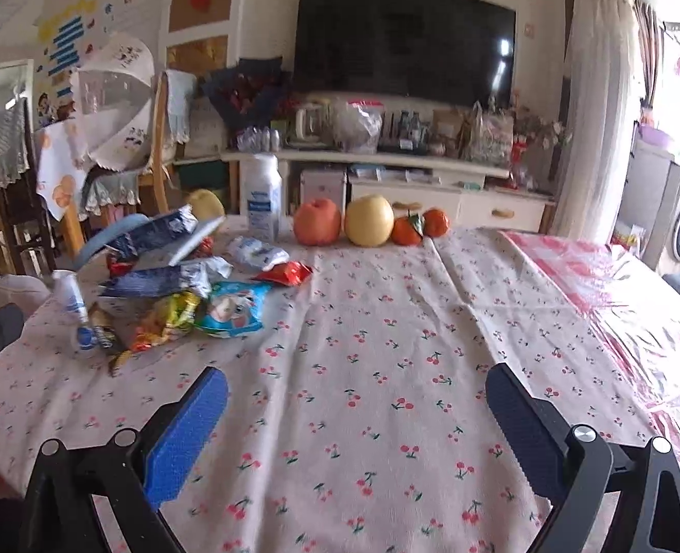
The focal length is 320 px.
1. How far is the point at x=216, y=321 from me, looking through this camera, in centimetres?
That's 28.9cm.
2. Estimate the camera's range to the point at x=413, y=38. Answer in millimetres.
Depth: 1301mm.
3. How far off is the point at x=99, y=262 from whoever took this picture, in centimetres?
I'd say 42.7cm.
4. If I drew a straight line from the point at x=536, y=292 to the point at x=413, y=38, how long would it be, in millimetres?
approx 1575mm
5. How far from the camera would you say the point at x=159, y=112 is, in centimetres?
The depth is 115.2cm.
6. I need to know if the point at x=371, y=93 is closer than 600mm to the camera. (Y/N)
N.
